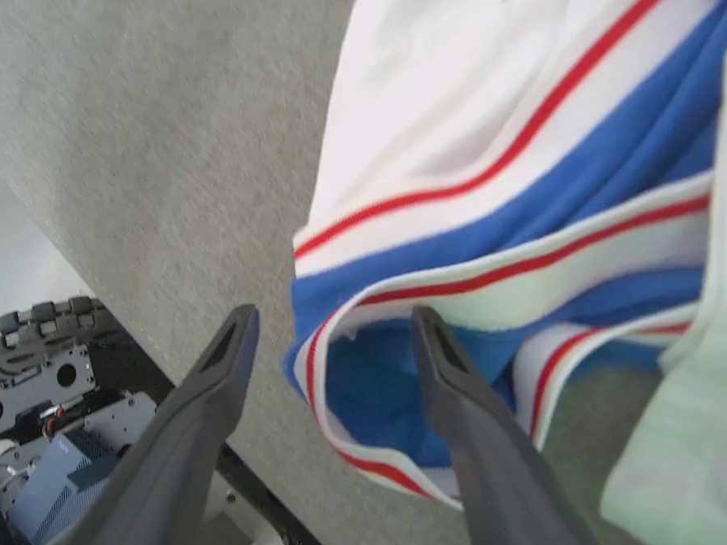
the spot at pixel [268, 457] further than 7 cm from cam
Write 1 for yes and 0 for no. 1
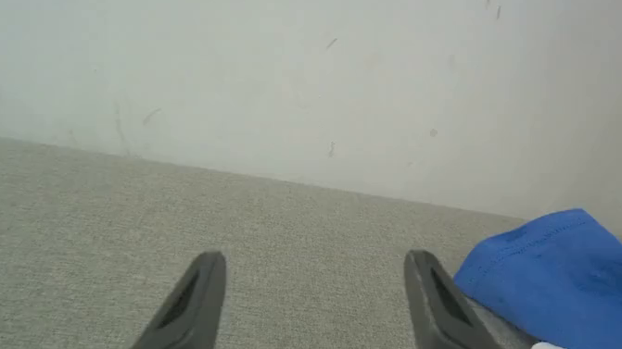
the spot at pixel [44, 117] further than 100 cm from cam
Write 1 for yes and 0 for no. 0
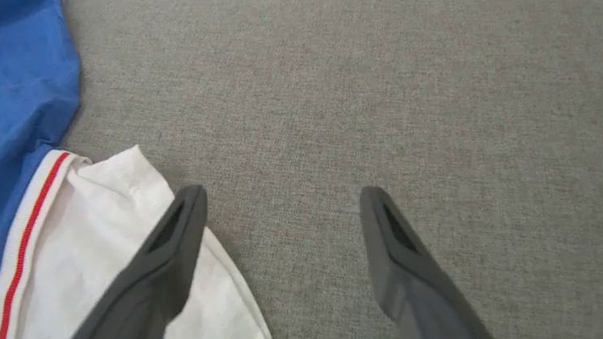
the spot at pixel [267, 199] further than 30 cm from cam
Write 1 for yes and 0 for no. 0
